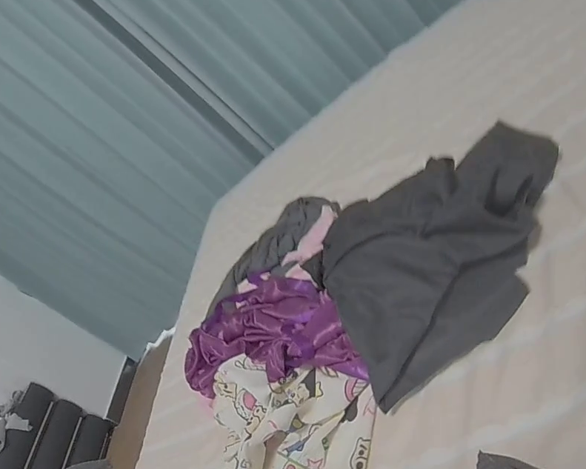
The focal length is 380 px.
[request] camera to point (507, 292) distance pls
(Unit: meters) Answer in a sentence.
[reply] From the lens, point (507, 292) is about 0.34 m away.
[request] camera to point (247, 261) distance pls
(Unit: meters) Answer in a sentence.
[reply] From the lens, point (247, 261) is about 0.73 m away.
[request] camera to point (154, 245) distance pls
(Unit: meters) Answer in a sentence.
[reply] From the lens, point (154, 245) is about 1.89 m away.
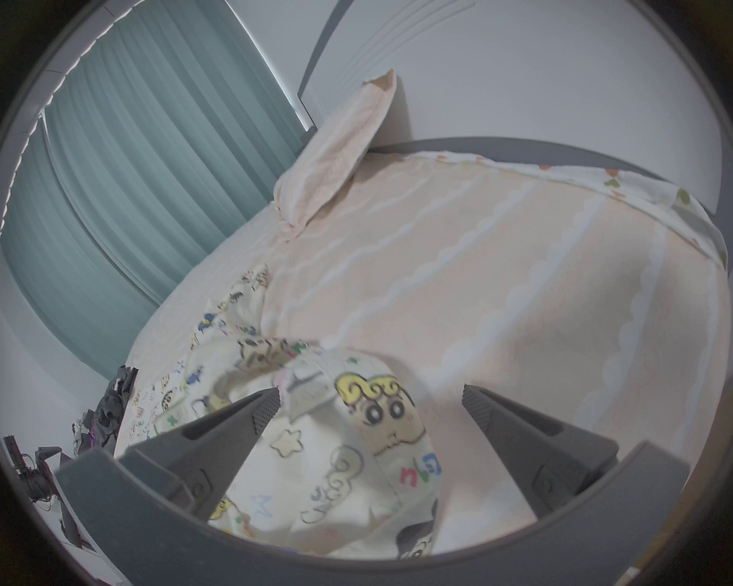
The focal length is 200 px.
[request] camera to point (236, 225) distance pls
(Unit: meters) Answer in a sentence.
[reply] From the lens, point (236, 225) is about 1.24 m away.
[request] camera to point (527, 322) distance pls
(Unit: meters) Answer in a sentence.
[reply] From the lens, point (527, 322) is about 0.10 m away.
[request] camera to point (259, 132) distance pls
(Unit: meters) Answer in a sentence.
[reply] From the lens, point (259, 132) is about 1.01 m away.
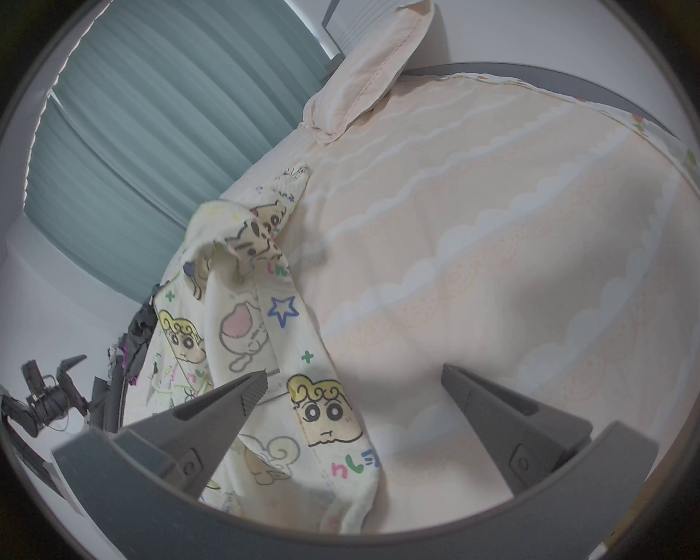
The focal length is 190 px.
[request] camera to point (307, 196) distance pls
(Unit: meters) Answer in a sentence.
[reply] From the lens, point (307, 196) is about 0.22 m away.
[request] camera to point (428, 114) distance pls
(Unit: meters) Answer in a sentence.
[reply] From the lens, point (428, 114) is about 0.20 m away.
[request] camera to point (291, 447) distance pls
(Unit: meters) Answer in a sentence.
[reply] From the lens, point (291, 447) is about 0.08 m away.
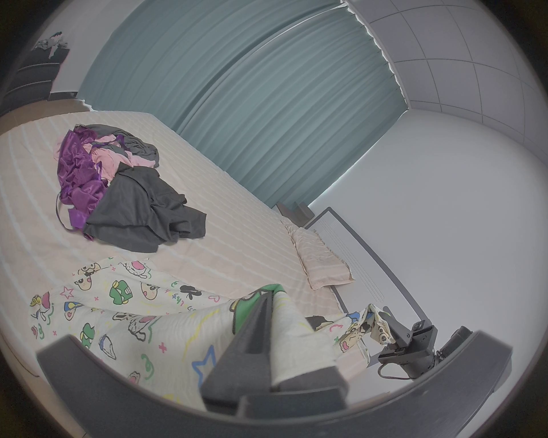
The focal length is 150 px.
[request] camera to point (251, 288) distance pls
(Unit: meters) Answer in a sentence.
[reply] From the lens, point (251, 288) is about 0.48 m away.
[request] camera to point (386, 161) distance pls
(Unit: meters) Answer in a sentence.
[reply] From the lens, point (386, 161) is about 1.36 m away.
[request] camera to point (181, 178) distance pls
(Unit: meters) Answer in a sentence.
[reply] From the lens, point (181, 178) is about 0.63 m away.
